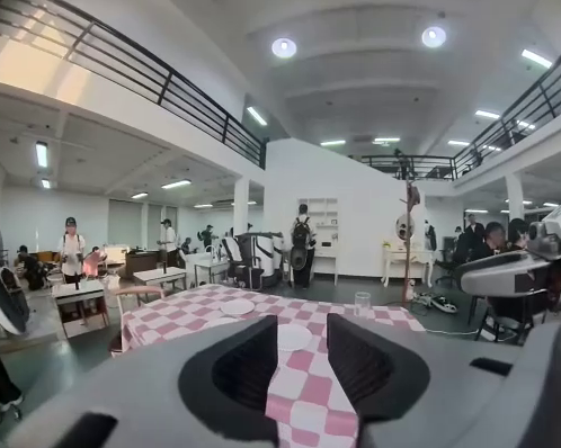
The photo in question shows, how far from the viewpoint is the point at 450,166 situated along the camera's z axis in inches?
161.00

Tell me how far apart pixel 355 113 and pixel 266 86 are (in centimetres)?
340.3

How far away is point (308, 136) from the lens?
7.610 metres

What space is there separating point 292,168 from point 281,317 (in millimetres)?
4141

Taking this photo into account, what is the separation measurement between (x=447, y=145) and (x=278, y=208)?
782.2 centimetres

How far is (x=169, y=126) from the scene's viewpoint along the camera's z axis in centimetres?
212.1

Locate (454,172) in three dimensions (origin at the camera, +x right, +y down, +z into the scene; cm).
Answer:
(579.6, -186.5, 395.3)

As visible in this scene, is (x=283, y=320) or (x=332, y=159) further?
(x=332, y=159)

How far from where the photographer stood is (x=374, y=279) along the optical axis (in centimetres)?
343.2

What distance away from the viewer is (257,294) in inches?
36.10

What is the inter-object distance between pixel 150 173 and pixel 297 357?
16.607 ft

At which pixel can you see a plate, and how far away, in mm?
(293, 337), 501 mm

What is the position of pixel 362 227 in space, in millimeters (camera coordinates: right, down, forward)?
(1845, 77, 3585)

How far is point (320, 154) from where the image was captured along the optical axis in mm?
4079

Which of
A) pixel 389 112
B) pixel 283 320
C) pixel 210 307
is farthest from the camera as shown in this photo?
pixel 389 112

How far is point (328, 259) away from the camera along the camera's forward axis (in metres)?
3.865

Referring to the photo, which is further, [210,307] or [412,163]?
[412,163]

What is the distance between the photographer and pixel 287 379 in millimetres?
322
